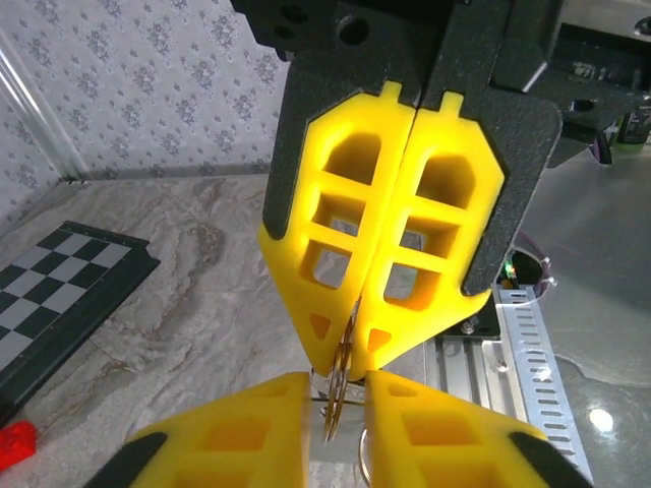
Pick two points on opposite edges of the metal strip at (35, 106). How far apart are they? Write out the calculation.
Actual size ≈ 5.6 cm
Opposite edges: (19, 117), (45, 101)
Apparent size = √((45 − 19)² + (117 − 101)²) = 31 px
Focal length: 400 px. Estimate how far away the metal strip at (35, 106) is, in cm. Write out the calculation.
Distance = focal length × actual size / apparent size = 400 × 5.6 / 31 = 72.3 cm
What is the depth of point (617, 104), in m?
0.096
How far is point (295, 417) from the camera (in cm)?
6.9
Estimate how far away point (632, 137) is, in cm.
63.6
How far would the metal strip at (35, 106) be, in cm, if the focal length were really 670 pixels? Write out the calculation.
Distance = focal length × actual size / apparent size = 670 × 5.6 / 31 = 121.0 cm
